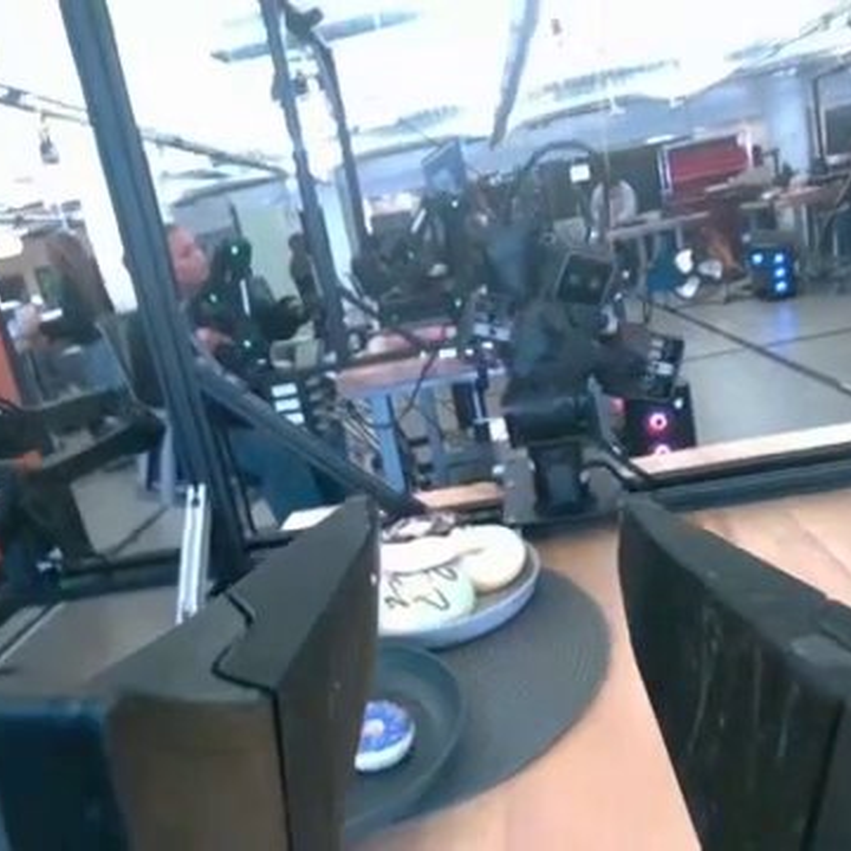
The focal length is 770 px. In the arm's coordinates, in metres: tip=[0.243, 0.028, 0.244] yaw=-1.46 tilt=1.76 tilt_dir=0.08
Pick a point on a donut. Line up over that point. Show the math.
Donut: at (386, 741)
Going straight down, the gripper lands: below the picture
Offset right in the picture: about -0.075 m
Offset up in the picture: about 0.307 m
Picture right, in the arm's axes = (cos(yaw), sin(yaw)) = (cos(-1.46), sin(-1.46)) = (0.111, -0.994)
Picture up, in the arm's axes = (-sin(yaw), cos(yaw)) = (0.994, 0.111)
Move = offset right * picture right + offset up * picture up = -0.075 * (0.111, -0.994) + 0.307 * (0.994, 0.111) = (0.297, 0.109) m
Target = tip + move = (0.243, 0.028) + (0.297, 0.109) = (0.540, 0.137) m
Length of the move = sqrt(0.297^2 + 0.109^2) = 0.316 m
Already lined up (within 0.02 m)? 0.316 >= 0.02, so no
